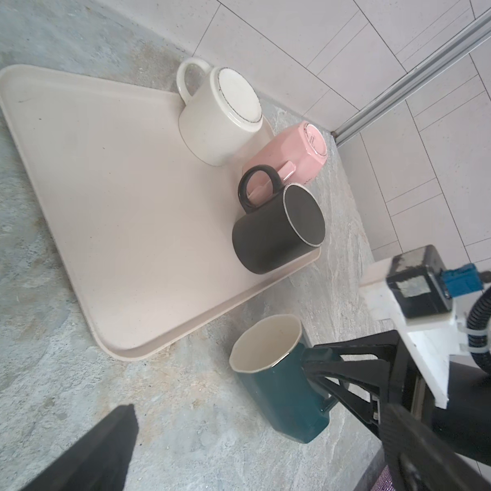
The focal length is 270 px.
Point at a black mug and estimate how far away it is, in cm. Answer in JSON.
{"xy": [279, 232], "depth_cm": 31.2}
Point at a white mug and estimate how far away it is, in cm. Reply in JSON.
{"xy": [221, 113], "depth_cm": 31.6}
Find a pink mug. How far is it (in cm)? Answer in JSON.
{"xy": [295, 152], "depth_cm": 35.7}
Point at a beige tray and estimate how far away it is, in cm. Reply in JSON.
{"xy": [143, 210], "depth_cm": 29.1}
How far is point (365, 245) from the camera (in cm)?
65.8
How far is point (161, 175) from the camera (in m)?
0.32
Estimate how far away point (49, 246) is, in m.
0.23
